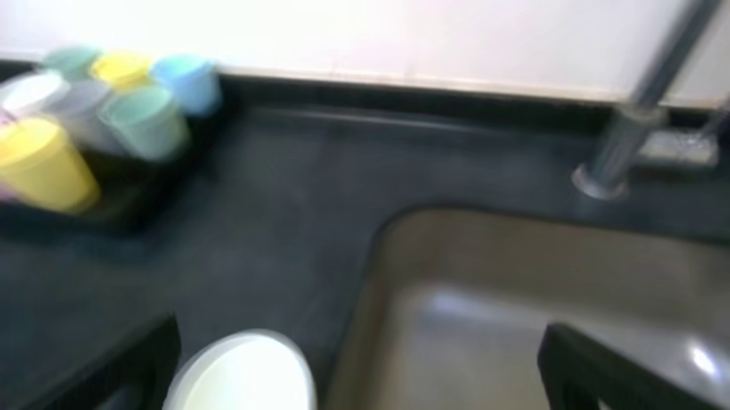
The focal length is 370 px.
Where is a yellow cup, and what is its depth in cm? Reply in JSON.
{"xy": [120, 67], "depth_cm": 47.0}
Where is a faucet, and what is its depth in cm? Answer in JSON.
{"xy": [599, 175], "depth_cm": 36.9}
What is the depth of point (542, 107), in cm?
42.8
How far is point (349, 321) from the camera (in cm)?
31.2
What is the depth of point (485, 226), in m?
0.379
